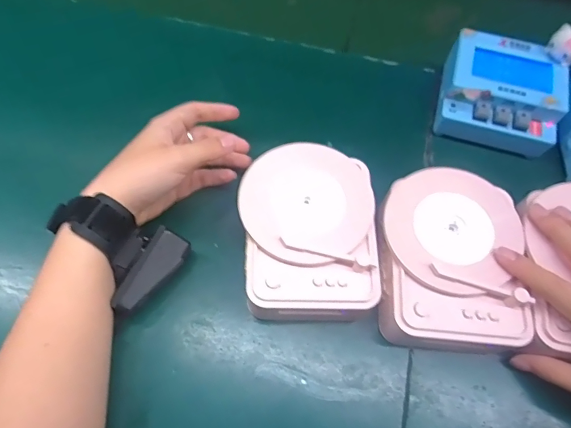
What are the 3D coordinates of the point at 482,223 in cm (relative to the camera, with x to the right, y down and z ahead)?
(15.0, 0.8, 31.8)

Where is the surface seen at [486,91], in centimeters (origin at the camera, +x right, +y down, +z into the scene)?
(17.8, -10.8, 37.7)

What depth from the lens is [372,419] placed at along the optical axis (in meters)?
0.298

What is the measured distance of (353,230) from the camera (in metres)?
0.313

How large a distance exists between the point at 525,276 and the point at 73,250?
12.22 inches

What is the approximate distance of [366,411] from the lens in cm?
30.0

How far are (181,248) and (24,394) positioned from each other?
138mm

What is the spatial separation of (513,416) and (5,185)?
52.67 inches

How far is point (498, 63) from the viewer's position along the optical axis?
397mm

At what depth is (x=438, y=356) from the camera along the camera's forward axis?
1.045 ft

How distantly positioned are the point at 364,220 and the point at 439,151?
137 mm

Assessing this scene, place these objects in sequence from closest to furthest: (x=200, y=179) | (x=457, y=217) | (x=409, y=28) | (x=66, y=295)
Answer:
(x=66, y=295), (x=457, y=217), (x=200, y=179), (x=409, y=28)

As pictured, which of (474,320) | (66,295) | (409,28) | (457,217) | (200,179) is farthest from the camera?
(409,28)

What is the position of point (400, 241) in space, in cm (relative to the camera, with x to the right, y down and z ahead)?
(8.4, 2.0, 30.3)

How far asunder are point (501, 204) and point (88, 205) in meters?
0.308

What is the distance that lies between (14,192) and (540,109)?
130.8 centimetres

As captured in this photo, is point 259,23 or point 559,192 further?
point 259,23

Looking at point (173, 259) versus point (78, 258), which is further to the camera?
point (173, 259)

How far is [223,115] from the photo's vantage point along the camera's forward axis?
36.4 cm

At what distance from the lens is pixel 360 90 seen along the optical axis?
439 millimetres

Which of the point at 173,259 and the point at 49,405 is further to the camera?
the point at 173,259

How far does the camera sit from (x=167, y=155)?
0.303 metres

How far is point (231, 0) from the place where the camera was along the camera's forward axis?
513 mm
